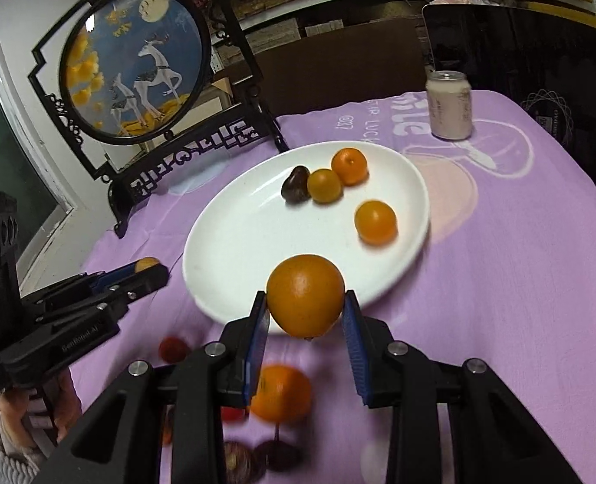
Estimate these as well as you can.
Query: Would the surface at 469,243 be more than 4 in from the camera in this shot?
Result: yes
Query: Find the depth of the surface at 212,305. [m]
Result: 0.218 m
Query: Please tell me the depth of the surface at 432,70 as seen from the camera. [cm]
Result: 77.2 cm
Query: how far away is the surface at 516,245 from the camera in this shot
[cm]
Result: 17.1 cm
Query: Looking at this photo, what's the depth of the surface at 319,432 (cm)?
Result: 14.5 cm
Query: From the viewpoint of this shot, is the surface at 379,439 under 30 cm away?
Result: yes
